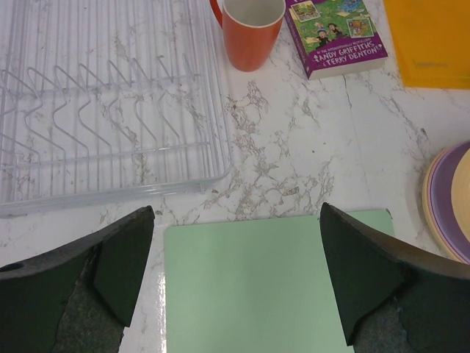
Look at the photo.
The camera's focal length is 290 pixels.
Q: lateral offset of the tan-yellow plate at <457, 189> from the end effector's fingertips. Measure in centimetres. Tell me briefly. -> 29.2cm to the right or so.
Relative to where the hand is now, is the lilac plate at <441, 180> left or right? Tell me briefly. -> Right, judging by the image.
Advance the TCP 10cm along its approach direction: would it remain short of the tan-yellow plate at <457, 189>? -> Yes.
